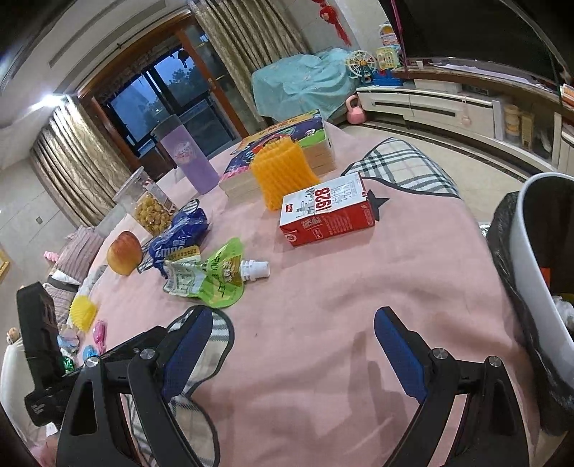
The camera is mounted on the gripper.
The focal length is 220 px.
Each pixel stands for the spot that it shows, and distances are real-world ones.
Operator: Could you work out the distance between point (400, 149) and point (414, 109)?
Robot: 49in
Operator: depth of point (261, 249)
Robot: 9in
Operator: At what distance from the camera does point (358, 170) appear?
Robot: 10in
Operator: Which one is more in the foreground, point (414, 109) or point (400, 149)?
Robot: point (400, 149)
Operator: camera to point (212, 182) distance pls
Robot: 18in
